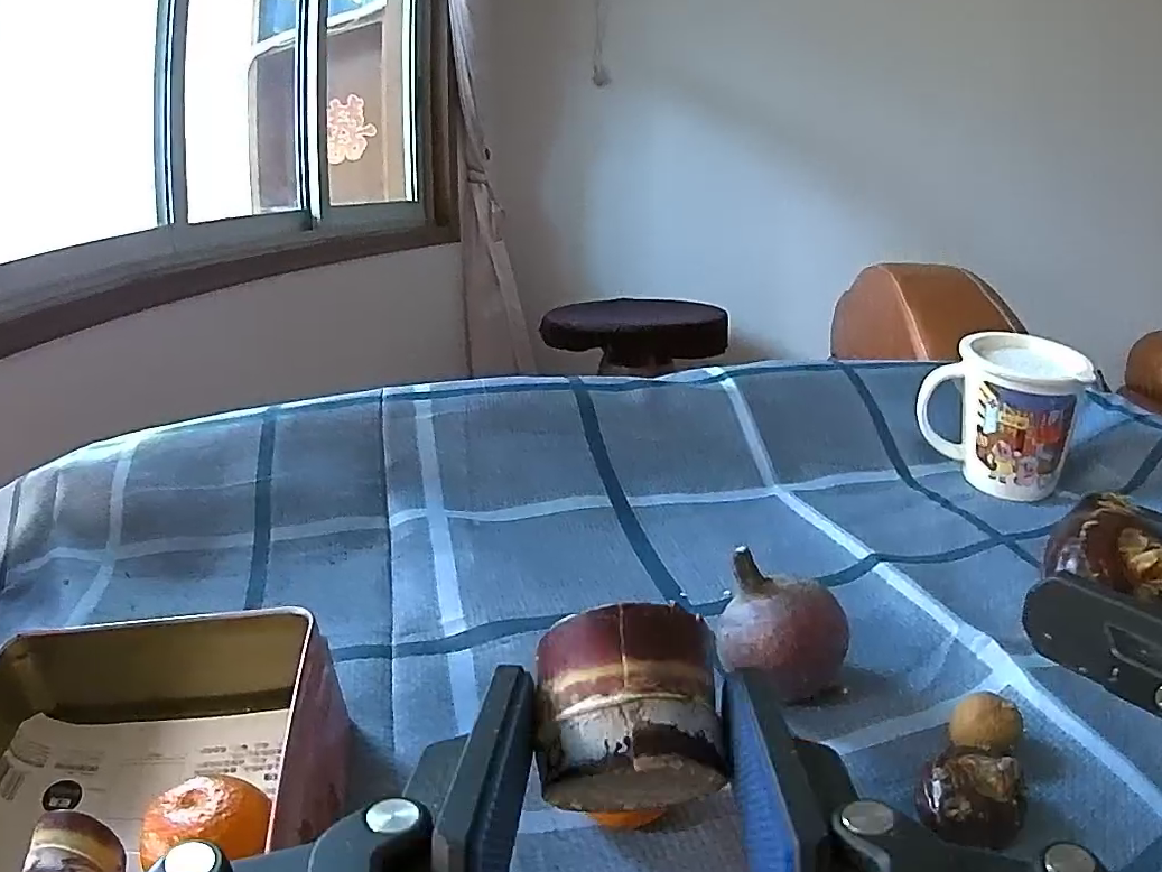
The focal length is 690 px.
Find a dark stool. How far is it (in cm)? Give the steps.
Location: (643, 339)
Edges: (539, 334), (727, 339)
Size in pixels = √((727 − 539)² + (339 − 334)²) = 188 px
Real size ≈ 59.3 cm
Distance = focal length × real size ÷ size in pixels = 690 × 59.3 ÷ 188 = 217.6 cm
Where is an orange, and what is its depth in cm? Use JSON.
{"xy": [225, 814], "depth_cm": 14.8}
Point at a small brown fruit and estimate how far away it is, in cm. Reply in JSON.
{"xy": [985, 723], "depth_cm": 20.3}
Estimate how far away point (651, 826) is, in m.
0.195
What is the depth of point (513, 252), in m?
2.572
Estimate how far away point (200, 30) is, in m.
1.078
